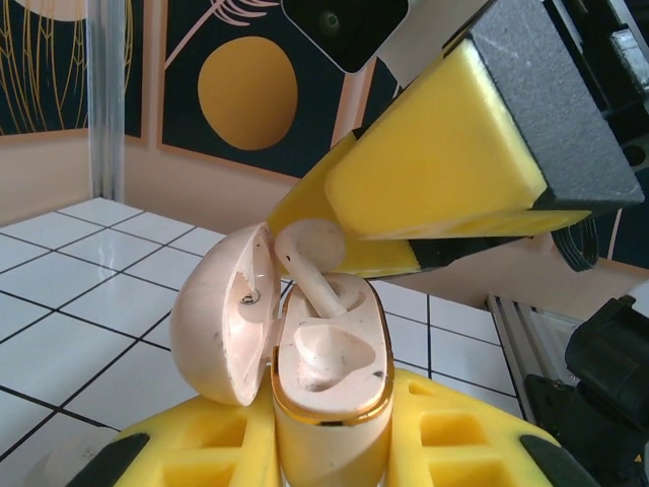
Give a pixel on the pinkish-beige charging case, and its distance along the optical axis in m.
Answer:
(325, 380), 0.074 m

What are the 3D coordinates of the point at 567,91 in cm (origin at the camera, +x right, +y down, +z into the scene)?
(5.2, -3.3, 8.4)

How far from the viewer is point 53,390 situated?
0.330 m

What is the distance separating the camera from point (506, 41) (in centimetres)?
7.9

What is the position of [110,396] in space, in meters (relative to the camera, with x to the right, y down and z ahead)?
(-0.180, 0.127, 0.336)

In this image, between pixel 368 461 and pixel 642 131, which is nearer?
pixel 368 461

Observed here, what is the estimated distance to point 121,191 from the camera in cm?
77.0

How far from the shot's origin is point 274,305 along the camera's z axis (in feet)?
0.308

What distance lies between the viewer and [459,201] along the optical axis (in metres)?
0.076

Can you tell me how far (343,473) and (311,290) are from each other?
37 millimetres

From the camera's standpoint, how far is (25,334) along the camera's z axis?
38.0 centimetres

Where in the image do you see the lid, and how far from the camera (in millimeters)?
[219, 314], 65 millimeters

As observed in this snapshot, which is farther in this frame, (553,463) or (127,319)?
(127,319)

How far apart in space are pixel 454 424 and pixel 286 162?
2.118 feet

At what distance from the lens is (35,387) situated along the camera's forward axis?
32.9 centimetres

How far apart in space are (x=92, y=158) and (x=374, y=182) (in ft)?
2.609

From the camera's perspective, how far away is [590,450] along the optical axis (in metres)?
0.348

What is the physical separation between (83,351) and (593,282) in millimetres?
706

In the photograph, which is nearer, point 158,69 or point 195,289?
point 195,289
